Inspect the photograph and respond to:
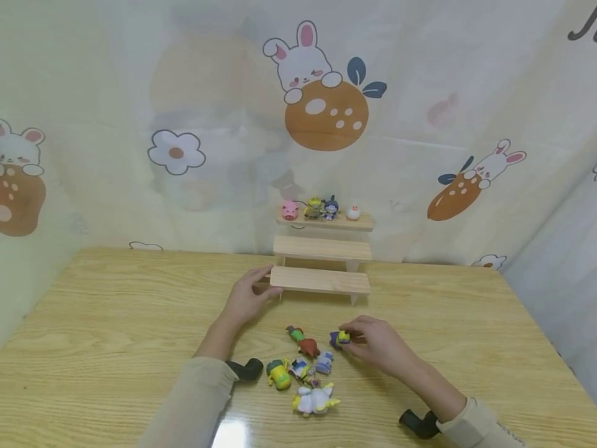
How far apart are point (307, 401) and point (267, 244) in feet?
1.216

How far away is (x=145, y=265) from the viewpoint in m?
0.671

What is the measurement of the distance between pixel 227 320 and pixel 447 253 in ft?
1.812

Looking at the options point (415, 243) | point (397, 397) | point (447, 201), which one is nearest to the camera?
point (397, 397)

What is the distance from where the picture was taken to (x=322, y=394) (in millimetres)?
468

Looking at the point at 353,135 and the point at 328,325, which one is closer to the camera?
the point at 353,135

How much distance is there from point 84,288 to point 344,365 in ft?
1.722

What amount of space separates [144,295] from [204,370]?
25.0 cm

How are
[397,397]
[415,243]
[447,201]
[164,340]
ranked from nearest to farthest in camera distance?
[397,397], [164,340], [447,201], [415,243]

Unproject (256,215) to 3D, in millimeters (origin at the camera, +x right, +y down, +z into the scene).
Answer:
(-90, -21, 647)

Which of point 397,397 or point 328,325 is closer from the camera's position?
point 397,397

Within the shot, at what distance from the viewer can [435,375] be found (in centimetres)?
42.0

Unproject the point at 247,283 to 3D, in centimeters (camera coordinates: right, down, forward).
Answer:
(-9.6, 12.4, 57.1)

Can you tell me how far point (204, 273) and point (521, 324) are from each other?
680mm

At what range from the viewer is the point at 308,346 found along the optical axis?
524mm

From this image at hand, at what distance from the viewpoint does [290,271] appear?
0.632 meters

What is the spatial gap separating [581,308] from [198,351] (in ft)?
2.873

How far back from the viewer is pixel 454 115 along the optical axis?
0.488 m

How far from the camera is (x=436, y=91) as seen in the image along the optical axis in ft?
1.502

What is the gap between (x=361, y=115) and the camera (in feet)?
1.607

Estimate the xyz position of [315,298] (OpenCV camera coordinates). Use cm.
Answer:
(3.4, 17.3, 63.8)

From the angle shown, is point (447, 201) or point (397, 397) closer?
point (397, 397)

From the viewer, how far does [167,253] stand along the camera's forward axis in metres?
0.710
